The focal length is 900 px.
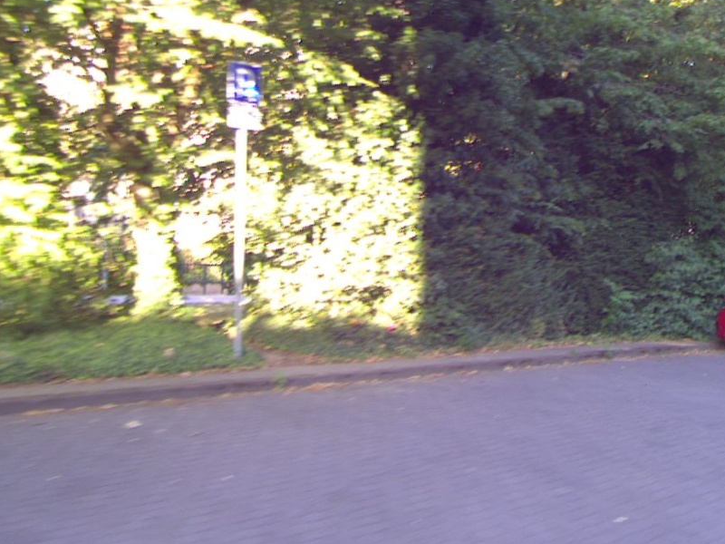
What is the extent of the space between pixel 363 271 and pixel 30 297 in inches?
156

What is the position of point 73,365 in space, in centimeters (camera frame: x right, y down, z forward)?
(-274, 85, 844)

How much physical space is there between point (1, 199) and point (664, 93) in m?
11.3

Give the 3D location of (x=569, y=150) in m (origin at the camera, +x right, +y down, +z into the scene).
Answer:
(3.26, -1.85, 14.32)

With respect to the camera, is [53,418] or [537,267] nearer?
[53,418]

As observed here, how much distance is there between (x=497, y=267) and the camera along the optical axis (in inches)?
506

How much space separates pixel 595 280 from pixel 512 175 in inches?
125

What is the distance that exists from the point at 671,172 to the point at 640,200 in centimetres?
190

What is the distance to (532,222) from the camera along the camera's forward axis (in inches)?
544

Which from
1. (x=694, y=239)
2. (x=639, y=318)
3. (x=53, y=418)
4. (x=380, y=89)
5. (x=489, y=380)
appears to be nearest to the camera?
(x=53, y=418)

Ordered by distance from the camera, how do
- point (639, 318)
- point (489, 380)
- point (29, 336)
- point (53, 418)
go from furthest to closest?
point (639, 318), point (489, 380), point (29, 336), point (53, 418)

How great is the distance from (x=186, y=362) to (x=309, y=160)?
299 cm

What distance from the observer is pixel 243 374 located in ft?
29.5

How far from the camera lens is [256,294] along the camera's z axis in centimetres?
1230

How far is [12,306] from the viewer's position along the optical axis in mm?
8958

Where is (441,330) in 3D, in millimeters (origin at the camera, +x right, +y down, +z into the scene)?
(1053, 753, 11989)

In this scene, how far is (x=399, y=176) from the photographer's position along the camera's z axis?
1147cm

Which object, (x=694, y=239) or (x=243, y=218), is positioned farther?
(x=694, y=239)

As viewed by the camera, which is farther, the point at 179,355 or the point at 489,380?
the point at 489,380

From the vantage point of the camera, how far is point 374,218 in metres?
11.2

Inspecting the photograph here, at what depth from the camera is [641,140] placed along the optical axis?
49.8ft

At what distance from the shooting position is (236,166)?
42.4 feet

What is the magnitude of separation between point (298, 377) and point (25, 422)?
121 inches
